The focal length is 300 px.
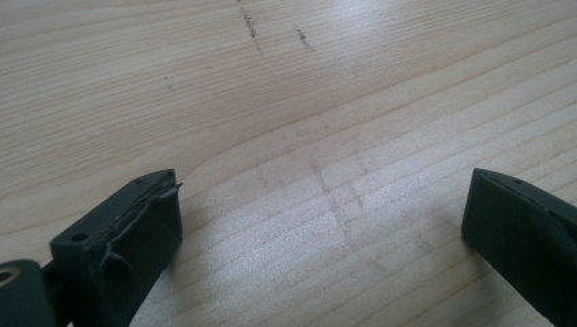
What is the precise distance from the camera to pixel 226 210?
102mm

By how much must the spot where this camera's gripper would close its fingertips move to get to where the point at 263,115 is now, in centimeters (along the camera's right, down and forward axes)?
(-2.0, -2.7, 0.5)

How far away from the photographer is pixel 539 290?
6.4 cm

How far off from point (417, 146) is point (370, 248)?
0.142ft

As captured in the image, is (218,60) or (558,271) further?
(218,60)

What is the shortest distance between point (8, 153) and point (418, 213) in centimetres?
15.6

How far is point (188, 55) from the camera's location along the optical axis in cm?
13.5

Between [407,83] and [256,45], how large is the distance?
69 mm

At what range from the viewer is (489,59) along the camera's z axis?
0.427 feet

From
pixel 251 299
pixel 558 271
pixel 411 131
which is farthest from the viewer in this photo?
pixel 411 131

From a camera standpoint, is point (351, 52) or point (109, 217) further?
point (351, 52)

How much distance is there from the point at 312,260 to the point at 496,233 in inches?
2.00

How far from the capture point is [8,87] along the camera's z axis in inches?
5.08

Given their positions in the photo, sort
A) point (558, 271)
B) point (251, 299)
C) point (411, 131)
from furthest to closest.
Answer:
point (411, 131) > point (251, 299) > point (558, 271)

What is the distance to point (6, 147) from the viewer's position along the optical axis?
0.12 metres

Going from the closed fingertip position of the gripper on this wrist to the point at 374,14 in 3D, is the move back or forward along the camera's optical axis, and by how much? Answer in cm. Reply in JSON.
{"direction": "forward", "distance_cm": 3.0}

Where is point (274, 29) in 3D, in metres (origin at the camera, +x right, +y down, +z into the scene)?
(-0.007, -0.064, 0.141)

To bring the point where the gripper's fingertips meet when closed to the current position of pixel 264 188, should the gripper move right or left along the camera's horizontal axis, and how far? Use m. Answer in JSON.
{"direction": "left", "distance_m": 0.018}

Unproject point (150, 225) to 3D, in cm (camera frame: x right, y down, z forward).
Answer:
(-3.3, 1.5, 7.1)

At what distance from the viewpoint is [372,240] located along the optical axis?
96 mm

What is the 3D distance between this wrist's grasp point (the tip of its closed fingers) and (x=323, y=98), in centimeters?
3.5

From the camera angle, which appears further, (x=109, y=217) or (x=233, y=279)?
(x=233, y=279)

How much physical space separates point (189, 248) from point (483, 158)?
109 millimetres

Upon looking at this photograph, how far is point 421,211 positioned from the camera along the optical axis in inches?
3.93

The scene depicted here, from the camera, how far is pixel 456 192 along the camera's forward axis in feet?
0.34

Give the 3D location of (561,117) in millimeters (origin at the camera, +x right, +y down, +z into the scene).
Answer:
(108, -18, 116)

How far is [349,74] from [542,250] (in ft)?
0.30
